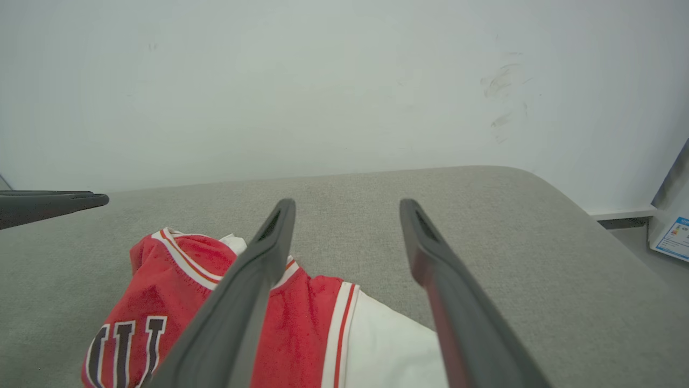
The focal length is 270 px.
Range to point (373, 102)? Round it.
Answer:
Estimated at 60 centimetres.
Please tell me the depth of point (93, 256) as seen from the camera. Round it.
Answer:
34 centimetres or so.
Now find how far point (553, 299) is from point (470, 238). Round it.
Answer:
10 centimetres or so.
